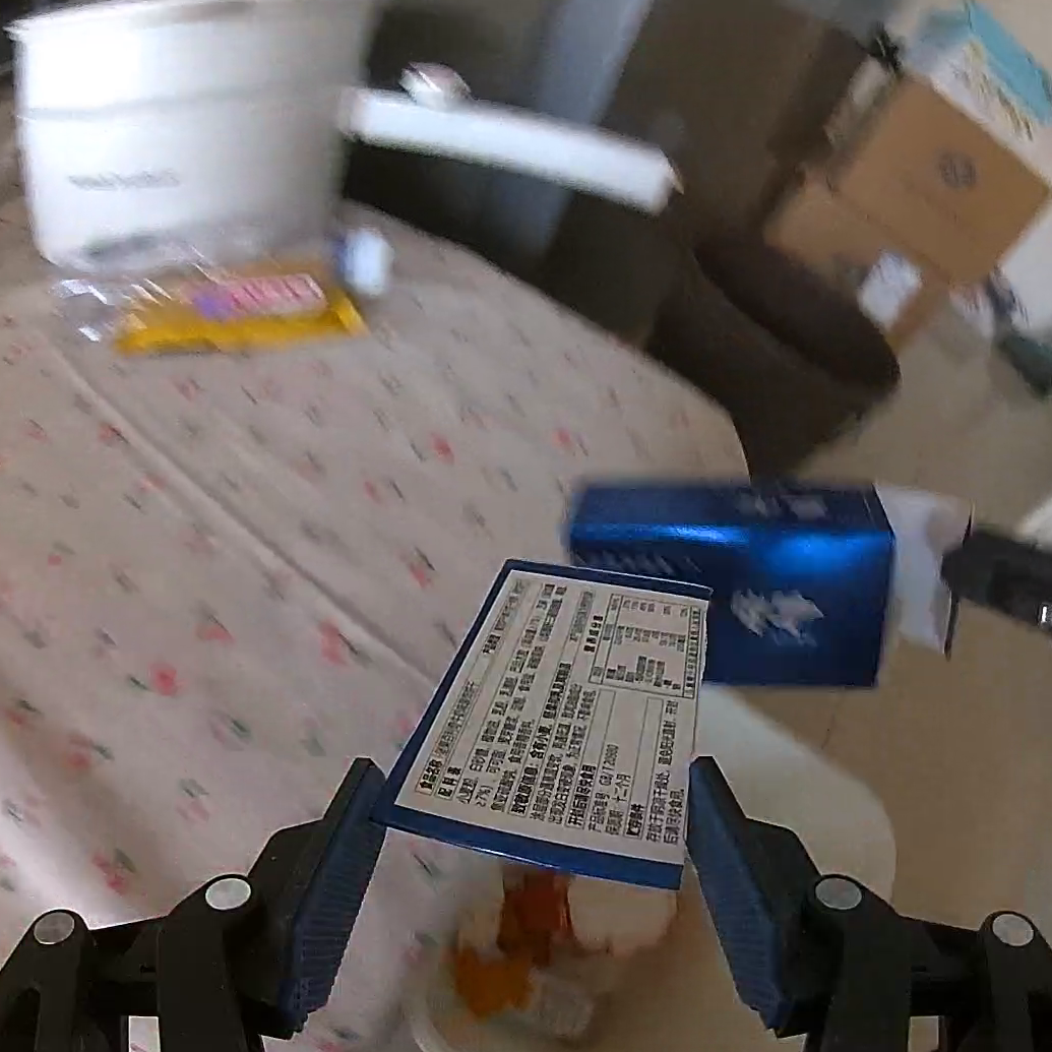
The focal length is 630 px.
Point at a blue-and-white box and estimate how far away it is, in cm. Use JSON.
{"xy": [794, 562], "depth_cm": 17.9}
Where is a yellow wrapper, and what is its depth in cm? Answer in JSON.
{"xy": [269, 305], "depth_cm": 26.2}
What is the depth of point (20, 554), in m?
0.187
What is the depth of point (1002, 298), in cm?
159.3
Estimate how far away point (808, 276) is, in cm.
58.0
